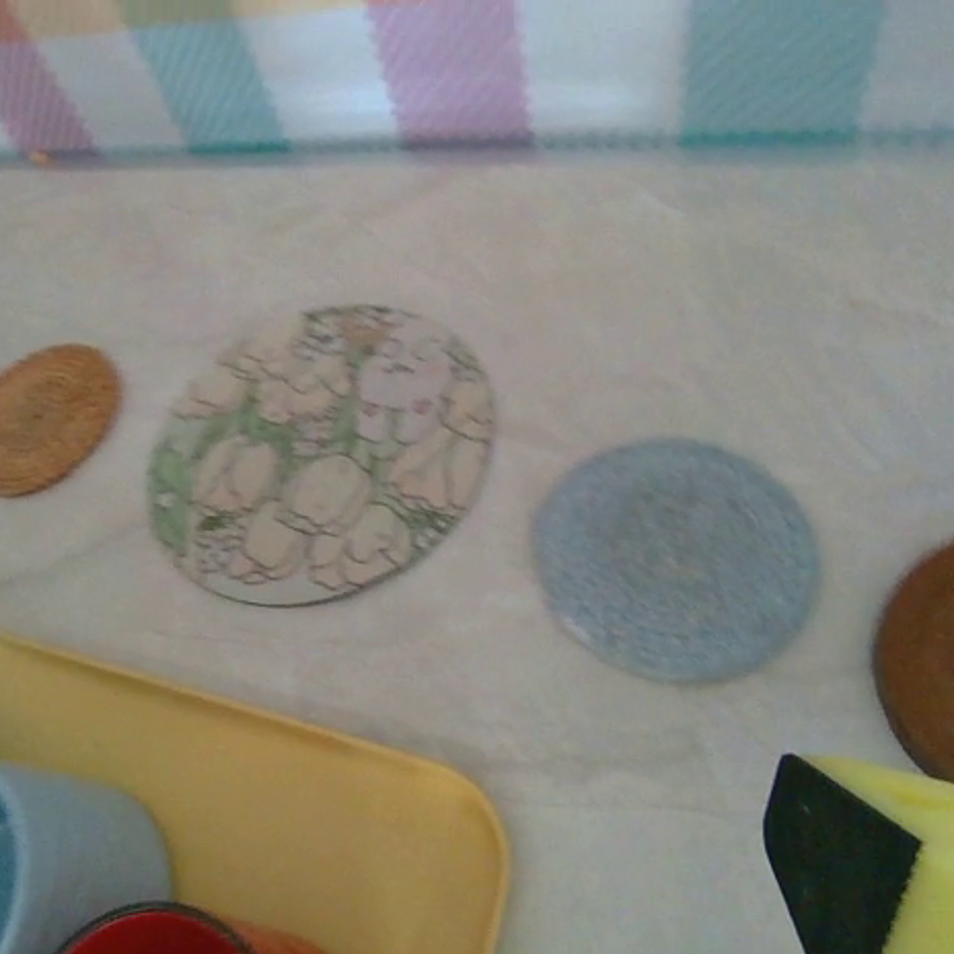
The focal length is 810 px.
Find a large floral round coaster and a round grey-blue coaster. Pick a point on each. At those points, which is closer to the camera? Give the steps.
Large floral round coaster: at (321, 453), depth: about 40.4 cm
Round grey-blue coaster: at (677, 556), depth: about 32.3 cm
Depths: 32.3 < 40.4
Closer to the camera: round grey-blue coaster
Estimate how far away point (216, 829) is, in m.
0.322
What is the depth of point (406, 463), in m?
0.386
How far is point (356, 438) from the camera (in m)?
0.402
